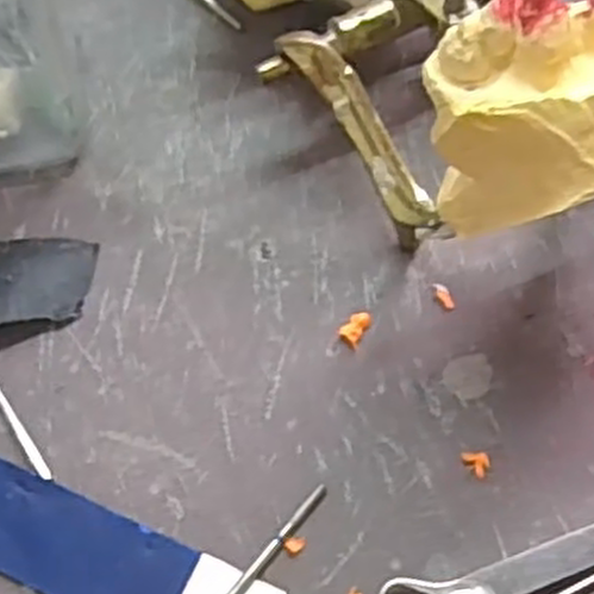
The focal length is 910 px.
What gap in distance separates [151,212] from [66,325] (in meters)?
0.035

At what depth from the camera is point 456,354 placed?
0.667ft

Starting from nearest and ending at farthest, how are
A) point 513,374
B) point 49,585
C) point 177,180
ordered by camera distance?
point 49,585 < point 513,374 < point 177,180

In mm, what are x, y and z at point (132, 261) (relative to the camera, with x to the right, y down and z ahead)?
(-39, -8, 216)

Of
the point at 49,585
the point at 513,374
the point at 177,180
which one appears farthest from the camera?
the point at 177,180

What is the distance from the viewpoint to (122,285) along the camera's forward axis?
213 mm

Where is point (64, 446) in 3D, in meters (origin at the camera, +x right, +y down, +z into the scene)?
(-0.050, 0.033, 0.194)

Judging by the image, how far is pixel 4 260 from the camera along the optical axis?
214 millimetres

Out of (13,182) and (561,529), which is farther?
(13,182)

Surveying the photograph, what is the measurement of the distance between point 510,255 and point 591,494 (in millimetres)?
59

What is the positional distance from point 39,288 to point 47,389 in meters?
0.024

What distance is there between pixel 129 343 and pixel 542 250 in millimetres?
99

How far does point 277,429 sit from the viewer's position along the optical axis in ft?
0.642

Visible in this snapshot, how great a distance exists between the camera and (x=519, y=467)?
0.626ft

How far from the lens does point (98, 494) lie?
0.619ft

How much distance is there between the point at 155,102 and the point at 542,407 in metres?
0.123

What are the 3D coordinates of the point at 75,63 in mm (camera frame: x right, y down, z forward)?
(-57, -59, 242)

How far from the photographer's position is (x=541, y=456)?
192mm

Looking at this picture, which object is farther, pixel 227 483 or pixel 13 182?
pixel 13 182

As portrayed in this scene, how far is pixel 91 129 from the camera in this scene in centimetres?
23.3

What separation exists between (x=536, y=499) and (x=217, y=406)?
72 millimetres

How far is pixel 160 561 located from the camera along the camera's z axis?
0.181 m
